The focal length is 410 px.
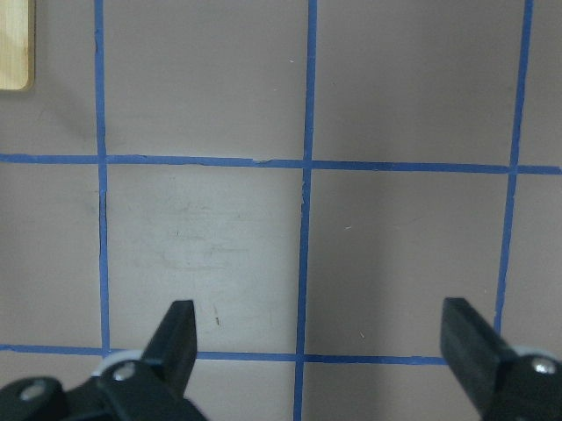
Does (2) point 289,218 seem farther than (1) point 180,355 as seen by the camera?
Yes

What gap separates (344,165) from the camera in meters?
0.474

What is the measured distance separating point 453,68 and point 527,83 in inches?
3.58

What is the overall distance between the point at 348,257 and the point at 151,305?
242mm

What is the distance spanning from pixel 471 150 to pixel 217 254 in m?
0.323

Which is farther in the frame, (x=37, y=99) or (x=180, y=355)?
(x=37, y=99)

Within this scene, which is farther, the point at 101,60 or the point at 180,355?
the point at 101,60

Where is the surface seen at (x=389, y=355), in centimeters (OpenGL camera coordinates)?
(12.6, -17.6, -48.9)

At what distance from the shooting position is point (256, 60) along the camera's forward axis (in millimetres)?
466

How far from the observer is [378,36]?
46.4 centimetres

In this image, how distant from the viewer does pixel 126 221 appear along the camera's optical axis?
479 millimetres

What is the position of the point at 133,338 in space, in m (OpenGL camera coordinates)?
(-0.182, -0.156, -0.488)

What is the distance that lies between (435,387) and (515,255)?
184 millimetres

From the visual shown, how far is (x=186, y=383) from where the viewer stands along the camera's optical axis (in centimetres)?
12.4

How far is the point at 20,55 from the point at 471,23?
51.2 centimetres

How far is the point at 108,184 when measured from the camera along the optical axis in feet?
1.564

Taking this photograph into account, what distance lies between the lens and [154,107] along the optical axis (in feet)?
1.542

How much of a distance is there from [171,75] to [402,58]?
0.873 feet

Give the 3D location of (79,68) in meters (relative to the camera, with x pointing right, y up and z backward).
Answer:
(-0.236, 0.163, -0.466)

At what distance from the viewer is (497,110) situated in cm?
47.3

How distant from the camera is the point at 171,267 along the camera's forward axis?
19.01 inches
